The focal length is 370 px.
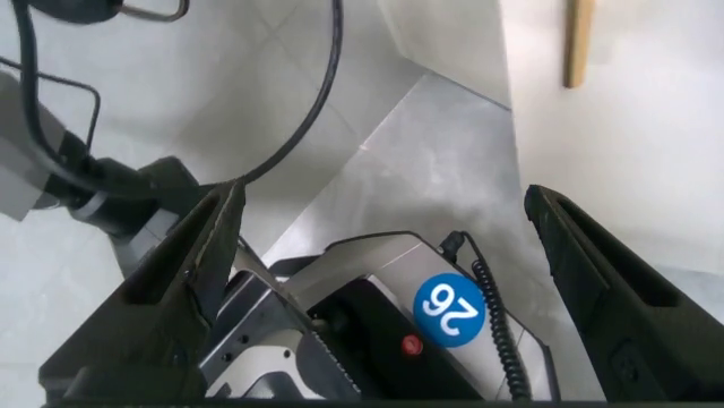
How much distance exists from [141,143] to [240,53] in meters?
0.241

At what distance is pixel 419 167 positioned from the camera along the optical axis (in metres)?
0.873

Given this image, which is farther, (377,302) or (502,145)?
(502,145)

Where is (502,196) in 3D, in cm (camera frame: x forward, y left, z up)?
(75.4, -29.9, 1.3)

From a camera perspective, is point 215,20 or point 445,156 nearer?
point 215,20

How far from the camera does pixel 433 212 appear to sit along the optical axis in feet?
2.702

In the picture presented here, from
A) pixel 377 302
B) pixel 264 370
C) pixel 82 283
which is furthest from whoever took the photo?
pixel 82 283

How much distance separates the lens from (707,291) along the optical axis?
22.01 inches

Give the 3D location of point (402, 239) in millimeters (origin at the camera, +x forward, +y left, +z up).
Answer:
(568, -68, -57)

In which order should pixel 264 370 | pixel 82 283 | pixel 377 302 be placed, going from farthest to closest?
pixel 82 283
pixel 377 302
pixel 264 370

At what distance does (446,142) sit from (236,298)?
63.2cm

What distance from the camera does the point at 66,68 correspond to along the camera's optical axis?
1.760ft

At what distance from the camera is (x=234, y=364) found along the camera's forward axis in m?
0.366

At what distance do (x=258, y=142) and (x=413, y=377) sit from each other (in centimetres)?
55.5

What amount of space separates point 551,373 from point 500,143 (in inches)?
19.56

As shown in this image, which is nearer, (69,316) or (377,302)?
(377,302)

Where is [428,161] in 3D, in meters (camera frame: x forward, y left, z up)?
(0.865, -0.165, 0.098)

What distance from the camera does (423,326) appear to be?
50.4cm

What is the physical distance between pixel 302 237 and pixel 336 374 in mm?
678

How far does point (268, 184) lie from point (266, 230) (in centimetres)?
15.3

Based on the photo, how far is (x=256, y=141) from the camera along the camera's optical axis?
2.582 ft

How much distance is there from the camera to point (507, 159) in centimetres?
77.0

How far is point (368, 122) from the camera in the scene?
36.76 inches
